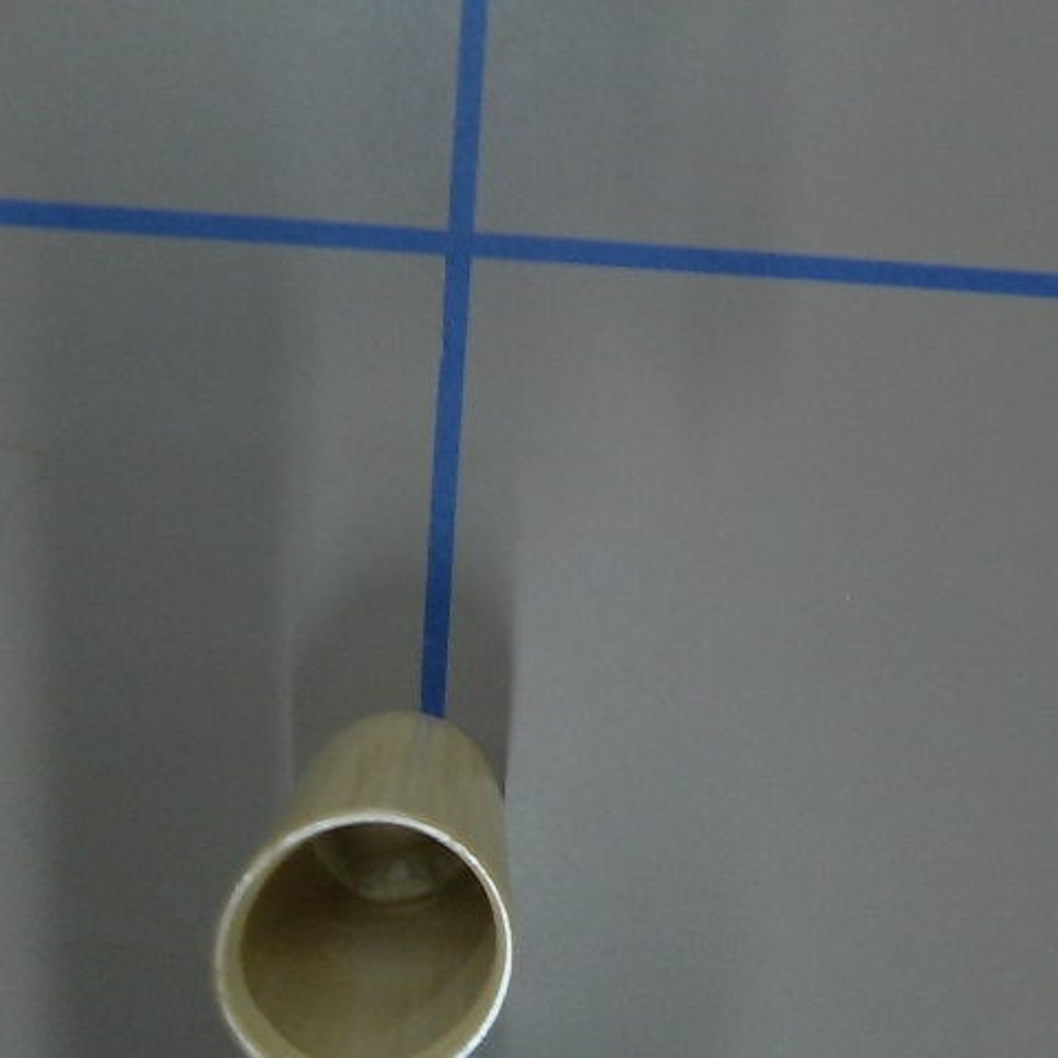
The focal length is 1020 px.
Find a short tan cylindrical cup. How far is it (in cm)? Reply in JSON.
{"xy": [358, 926], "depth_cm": 37.3}
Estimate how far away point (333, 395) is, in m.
0.396
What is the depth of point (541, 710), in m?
0.406
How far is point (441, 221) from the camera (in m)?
0.396
